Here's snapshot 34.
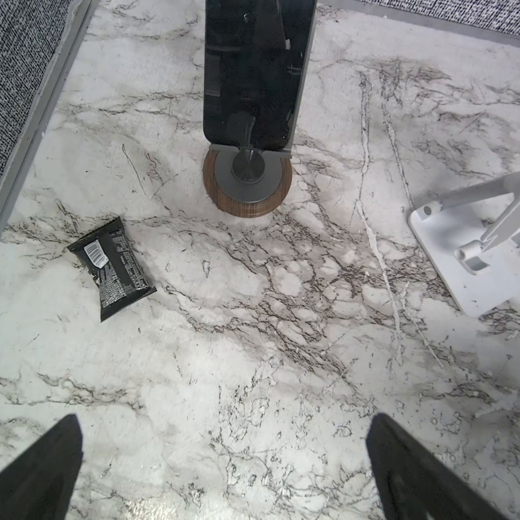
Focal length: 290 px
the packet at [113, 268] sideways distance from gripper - 96 millimetres to the left.
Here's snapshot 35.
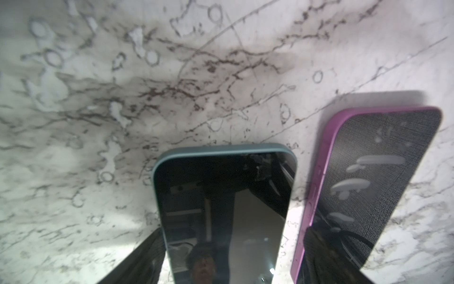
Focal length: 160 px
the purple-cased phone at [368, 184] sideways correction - 86 millimetres to the right.
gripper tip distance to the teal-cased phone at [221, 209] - 21 millimetres.
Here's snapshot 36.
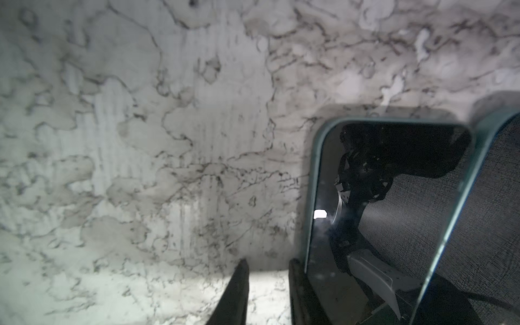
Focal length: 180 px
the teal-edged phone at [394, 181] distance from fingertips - 73 millimetres.
